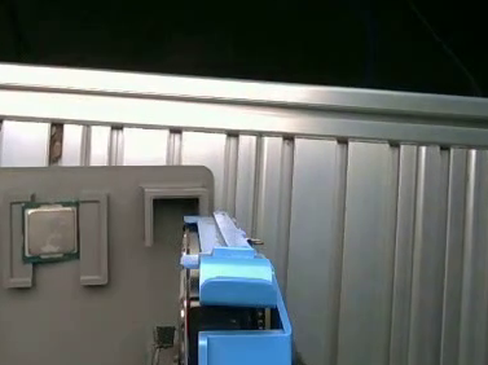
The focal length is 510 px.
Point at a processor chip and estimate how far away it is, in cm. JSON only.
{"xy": [51, 232], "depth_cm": 32.4}
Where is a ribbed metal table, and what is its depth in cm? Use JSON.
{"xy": [412, 263], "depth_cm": 36.8}
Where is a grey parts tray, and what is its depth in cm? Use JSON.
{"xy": [115, 353], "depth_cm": 33.5}
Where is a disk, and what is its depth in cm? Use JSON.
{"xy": [237, 353], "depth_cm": 10.9}
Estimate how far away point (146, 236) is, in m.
0.305
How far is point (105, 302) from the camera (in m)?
0.335
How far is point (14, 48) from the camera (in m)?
1.153
